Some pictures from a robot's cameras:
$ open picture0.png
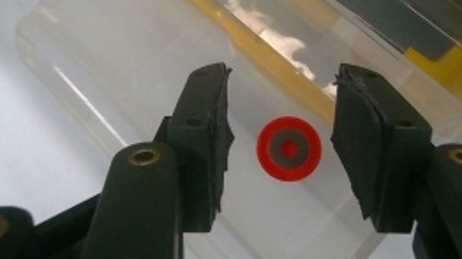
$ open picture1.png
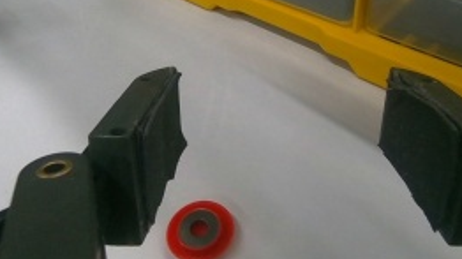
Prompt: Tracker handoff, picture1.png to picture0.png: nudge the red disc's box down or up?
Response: Up.

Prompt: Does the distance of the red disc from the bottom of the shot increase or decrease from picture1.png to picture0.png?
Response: Increase.

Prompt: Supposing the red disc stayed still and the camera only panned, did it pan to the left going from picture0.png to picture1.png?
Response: No.

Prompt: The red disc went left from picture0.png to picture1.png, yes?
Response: Yes.

